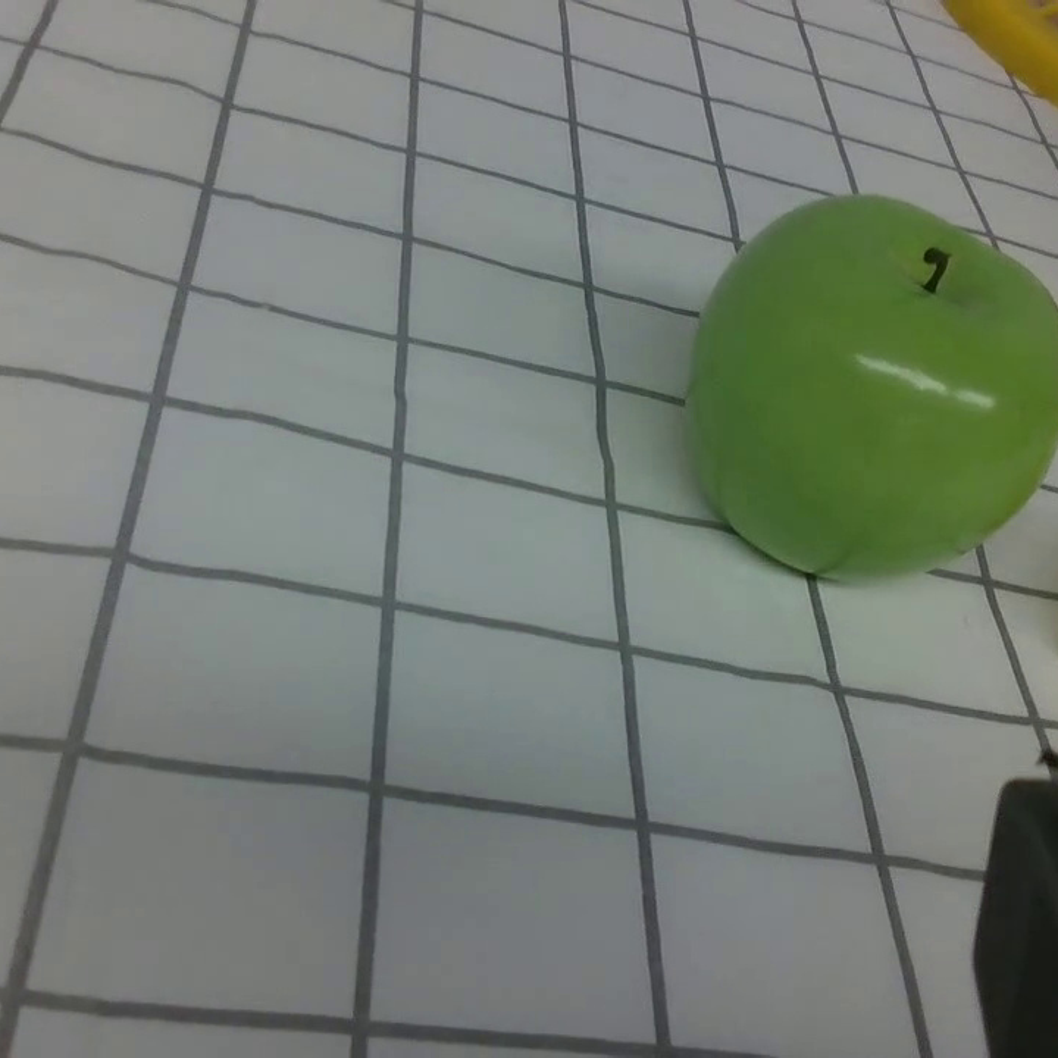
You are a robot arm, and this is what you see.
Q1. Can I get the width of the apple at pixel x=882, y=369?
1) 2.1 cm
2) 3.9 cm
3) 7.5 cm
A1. 3

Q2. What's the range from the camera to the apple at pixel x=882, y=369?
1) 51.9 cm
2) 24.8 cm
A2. 2

